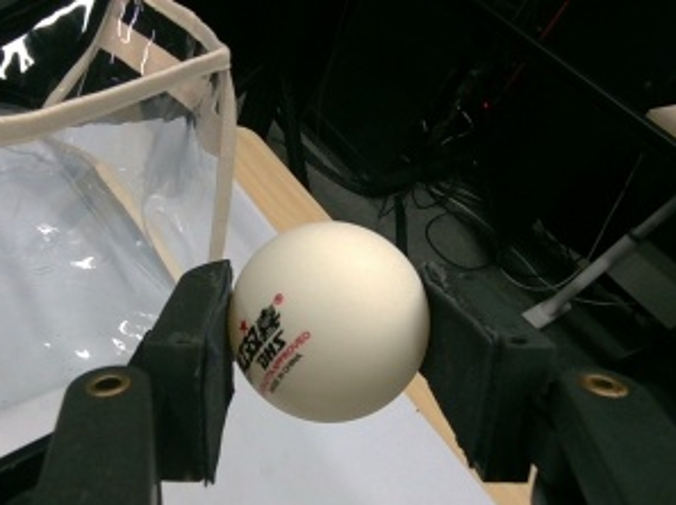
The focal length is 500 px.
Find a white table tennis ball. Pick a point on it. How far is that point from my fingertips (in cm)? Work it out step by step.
Where the fingertips would meet: at (325, 301), depth ≈ 11.2 cm
White table tennis ball: at (328, 301), depth ≈ 8.5 cm
Ahead = object depth − fingertip depth = 8.5 − 11.2 = -2.7 cm
Right of the fingertips ≈ -0.1 cm
Down from the fingertips ≈ -0.2 cm
Distance = √(ahead² + right² + down²) = √((-2.7)² + (-0.1)² + (-0.2)²) = 2.7 cm
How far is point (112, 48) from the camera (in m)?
0.382
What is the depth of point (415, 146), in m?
1.702
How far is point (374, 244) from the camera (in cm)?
9.3
